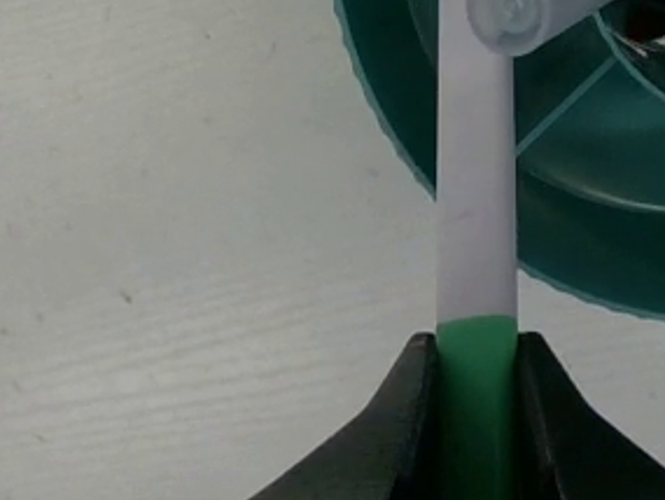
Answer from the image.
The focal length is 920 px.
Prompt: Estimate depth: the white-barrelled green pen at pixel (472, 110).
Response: roughly 0.143 meters

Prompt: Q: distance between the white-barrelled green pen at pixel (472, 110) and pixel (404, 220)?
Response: roughly 0.134 meters

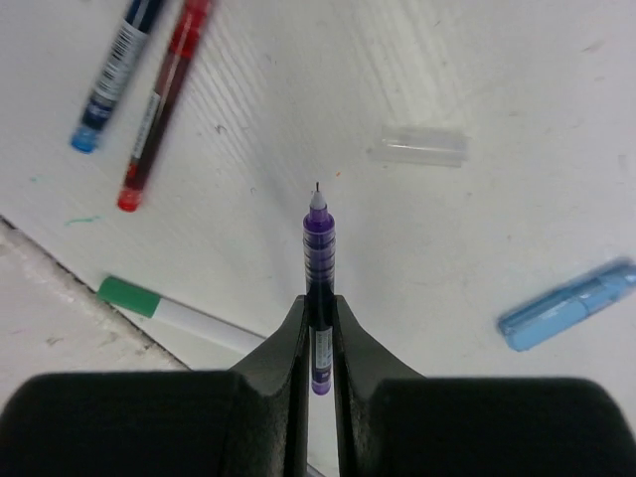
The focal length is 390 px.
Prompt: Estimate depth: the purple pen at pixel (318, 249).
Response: roughly 0.116 meters

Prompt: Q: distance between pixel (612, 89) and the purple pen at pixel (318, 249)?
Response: roughly 0.157 meters

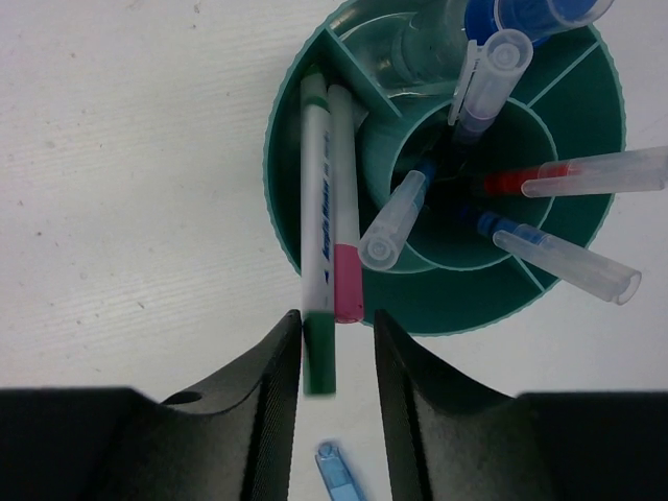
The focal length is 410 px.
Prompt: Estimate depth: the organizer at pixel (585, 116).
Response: roughly 0.178 meters

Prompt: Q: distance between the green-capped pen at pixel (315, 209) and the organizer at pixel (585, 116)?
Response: roughly 0.130 meters

